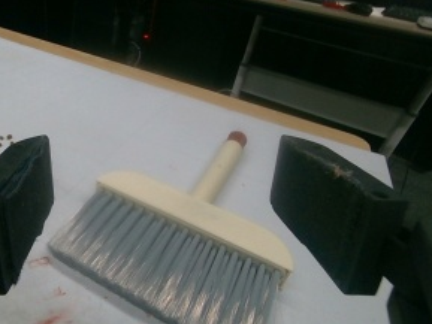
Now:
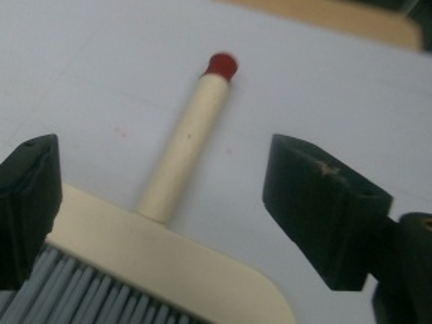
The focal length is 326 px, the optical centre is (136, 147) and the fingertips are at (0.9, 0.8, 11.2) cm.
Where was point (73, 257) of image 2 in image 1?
[153, 212]
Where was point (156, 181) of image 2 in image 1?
[200, 187]
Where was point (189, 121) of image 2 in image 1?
[219, 159]
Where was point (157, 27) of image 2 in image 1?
[192, 118]
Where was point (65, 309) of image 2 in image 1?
[144, 244]
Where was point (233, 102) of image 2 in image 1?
[244, 161]
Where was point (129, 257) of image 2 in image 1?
[188, 212]
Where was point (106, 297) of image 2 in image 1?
[172, 236]
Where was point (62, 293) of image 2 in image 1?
[144, 231]
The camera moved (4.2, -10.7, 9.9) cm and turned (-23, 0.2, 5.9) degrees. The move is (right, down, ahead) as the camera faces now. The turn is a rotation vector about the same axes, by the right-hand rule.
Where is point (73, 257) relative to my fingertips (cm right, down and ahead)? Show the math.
Match in image 1: (153, 212)
Lens distortion: small
Corrected for the turn = (153, 212) rotated by (23, -0.2, -5.9) degrees = (152, 78)
Parallax in y = 78 - 257 = -179 px
Pixels from centre = 78 - 147 = -69 px
Depth = (focal length × move down - pixels from centre × move ahead) / parallax = (326 × (-10.7) - (-69) × 9.9) / (-179) = (-3488.2 - (-683.1)) / (-179) = -2805.1 / (-179) = 15.7 cm
Right of the camera = (x - centre x) × depth / focal length = (73 - 136) × 15.7 / 326 = -3.0 cm
Down from the camera = (y - centre y) × depth / focal length = (257 - 147) × 15.7 / 326 = 5.3 cm
From the fingertips = (right, down, depth) - fingertips = (-3.0, 5.3, 15.7) - (0.9, 0.8, 11.2) = (-3.9, 4.5, 4.5) cm
Between the fingers? no
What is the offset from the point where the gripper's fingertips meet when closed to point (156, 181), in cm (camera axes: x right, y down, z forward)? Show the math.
Match in image 1: (200, 187)
Lens distortion: small
Corrected for the turn = (200, 187) rotated by (23, -0.2, -5.9) degrees = (198, 47)
Parallax in y = 47 - 181 = -134 px
Pixels from centre = 47 - 147 = -100 px
Depth = (focal length × move down - pixels from centre × move ahead) / parallax = (326 × (-10.7) - (-100) × 9.9) / (-134) = (-3488.2 - (-990)) / (-134) = -2498.2 / (-134) = 18.6 cm
Right of the camera = (x - centre x) × depth / focal length = (156 - 136) × 18.6 / 326 = 1.1 cm
Down from the camera = (y - centre y) × depth / focal length = (181 - 147) × 18.6 / 326 = 1.9 cm
From the fingertips = (right, down, depth) - fingertips = (1.1, 1.9, 18.6) - (0.9, 0.8, 11.2) = (0.2, 1.1, 7.4) cm
Between the fingers? no
